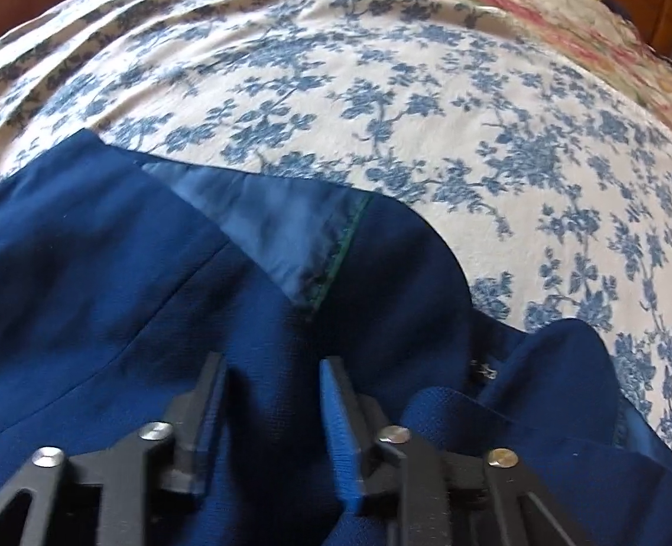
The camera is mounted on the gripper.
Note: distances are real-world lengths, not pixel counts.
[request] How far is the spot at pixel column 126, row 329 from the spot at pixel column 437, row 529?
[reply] 11.7 cm.
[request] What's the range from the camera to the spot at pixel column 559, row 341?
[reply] 13.2 cm.
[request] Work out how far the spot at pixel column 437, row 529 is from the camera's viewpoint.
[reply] 5.0 cm.
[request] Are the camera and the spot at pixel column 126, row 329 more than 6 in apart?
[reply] No.
